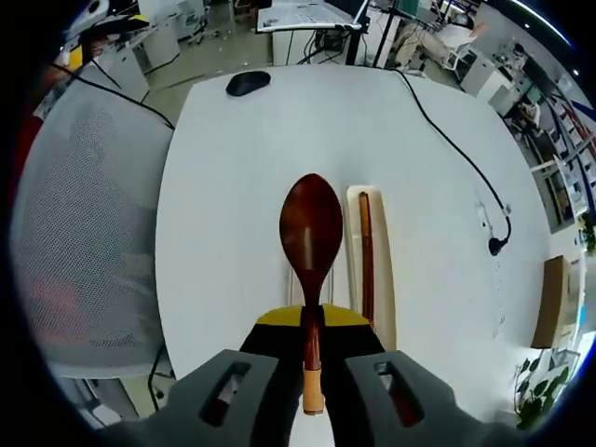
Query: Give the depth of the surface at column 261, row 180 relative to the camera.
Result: The surface at column 261, row 180 is at a depth of 27.9 centimeters.
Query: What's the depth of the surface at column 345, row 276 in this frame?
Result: As far as I can tell, the surface at column 345, row 276 is 24.0 centimeters from the camera.
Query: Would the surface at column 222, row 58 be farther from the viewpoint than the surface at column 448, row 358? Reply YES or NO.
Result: YES.
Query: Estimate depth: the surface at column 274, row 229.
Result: From the viewpoint of this photo, the surface at column 274, row 229 is 25.5 centimeters away.
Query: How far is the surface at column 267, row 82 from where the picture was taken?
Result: In this image, the depth of the surface at column 267, row 82 is roughly 35.0 centimeters.
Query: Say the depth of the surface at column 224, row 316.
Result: The range from the camera to the surface at column 224, row 316 is 21.2 centimeters.
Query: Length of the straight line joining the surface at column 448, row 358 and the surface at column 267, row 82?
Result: The surface at column 448, row 358 and the surface at column 267, row 82 sit about 63.3 centimeters from each other.
